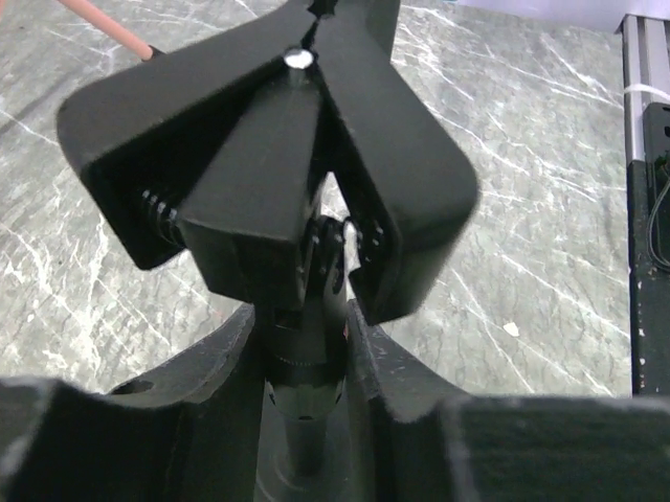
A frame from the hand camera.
Out of pixel (398, 355) and pixel (519, 278), which one is the farther away?
pixel (519, 278)
Out of pixel (18, 249) and pixel (515, 32), which one is the farther away?
pixel (515, 32)
Out of pixel (83, 254) and pixel (245, 333), which one is the farther away?
pixel (83, 254)
How much distance separates the camera from pixel (427, 342)? Answer in inches. Roughly is fine.
11
Tell me the distance between pixel (245, 333) and pixel (427, 342). Answer in inches. Roughly is fine.
8
How far is pixel (18, 249) from pixel (398, 355)? Answer in inches. Roughly is fine.
13
If I drew a straight line from pixel (519, 278) to pixel (515, 32), how long would it be? Answer in inches. Roughly is fine.
14
